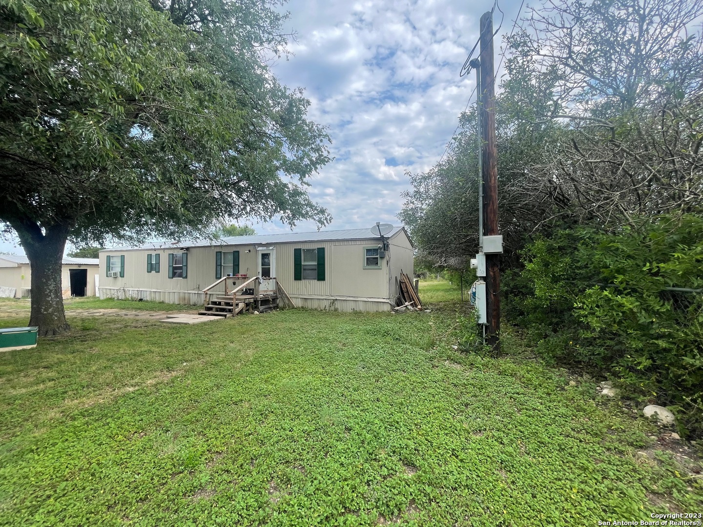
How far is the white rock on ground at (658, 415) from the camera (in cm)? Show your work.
Edge pixels: (643, 409), (675, 420)
Real size ~ 32.0 cm
Apparent size = sqrt((675 - 643)**2 + (420 - 409)**2) = 34 px
Focal length ~ 280 px
Depth = focal length * real size / apparent size = 280 * 32.0 / 34 = 263.5 cm
